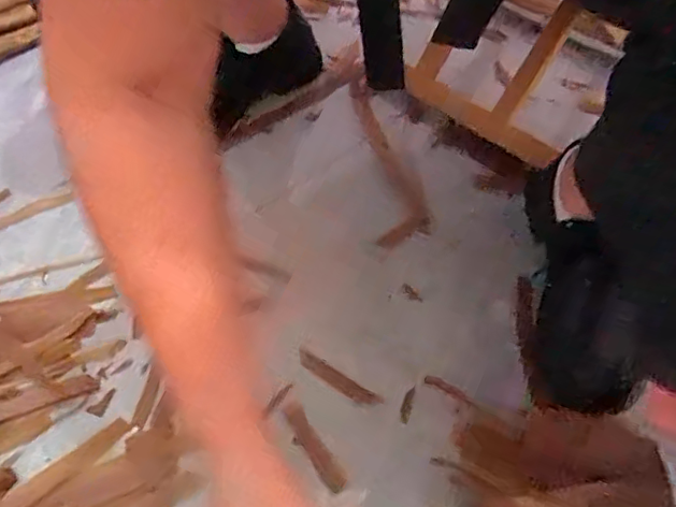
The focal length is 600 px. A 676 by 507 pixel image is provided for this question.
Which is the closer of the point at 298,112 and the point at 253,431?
the point at 253,431

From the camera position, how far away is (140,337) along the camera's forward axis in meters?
0.577

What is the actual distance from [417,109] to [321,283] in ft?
0.844

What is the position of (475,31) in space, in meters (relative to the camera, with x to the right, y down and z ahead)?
(0.094, -0.152, 0.415)

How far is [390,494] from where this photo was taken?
493 millimetres

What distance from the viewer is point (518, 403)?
51.3cm

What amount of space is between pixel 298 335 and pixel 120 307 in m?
0.184

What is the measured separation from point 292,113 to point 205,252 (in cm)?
44.3

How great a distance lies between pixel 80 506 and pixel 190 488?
91mm

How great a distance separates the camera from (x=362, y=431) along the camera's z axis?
1.744 feet

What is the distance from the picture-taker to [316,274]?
0.616m

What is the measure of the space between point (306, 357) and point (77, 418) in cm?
21.8

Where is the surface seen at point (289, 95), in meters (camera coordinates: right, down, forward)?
(-0.061, -0.200, 0.750)

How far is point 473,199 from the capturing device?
650mm

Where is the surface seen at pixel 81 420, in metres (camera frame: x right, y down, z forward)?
(-0.235, 0.153, 0.532)

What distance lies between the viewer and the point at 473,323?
576 mm

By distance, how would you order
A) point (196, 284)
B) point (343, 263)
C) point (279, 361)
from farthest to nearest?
point (343, 263), point (279, 361), point (196, 284)

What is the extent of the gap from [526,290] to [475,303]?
0.157ft

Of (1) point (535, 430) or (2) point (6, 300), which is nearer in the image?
(1) point (535, 430)

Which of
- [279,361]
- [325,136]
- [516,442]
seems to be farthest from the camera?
[325,136]

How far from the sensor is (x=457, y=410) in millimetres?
528

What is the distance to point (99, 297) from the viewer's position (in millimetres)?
601

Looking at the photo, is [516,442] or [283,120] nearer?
[516,442]
